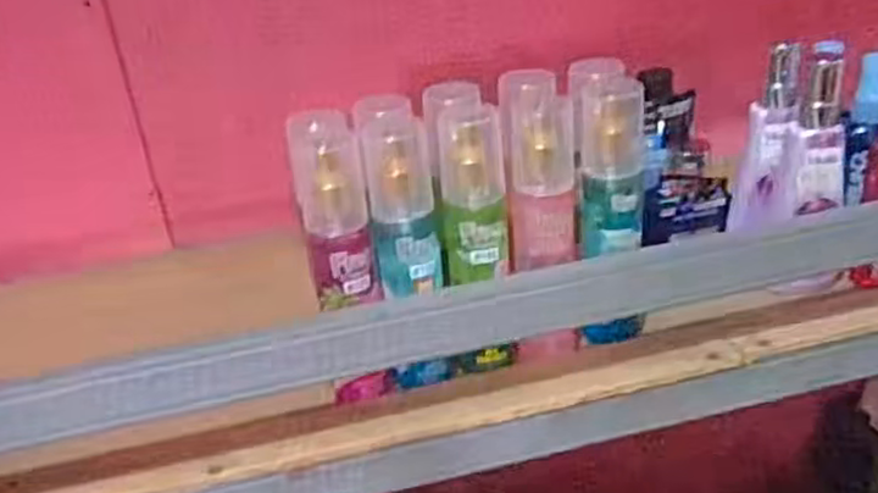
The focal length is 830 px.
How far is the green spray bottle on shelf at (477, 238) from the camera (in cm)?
48.6
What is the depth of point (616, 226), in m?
0.48
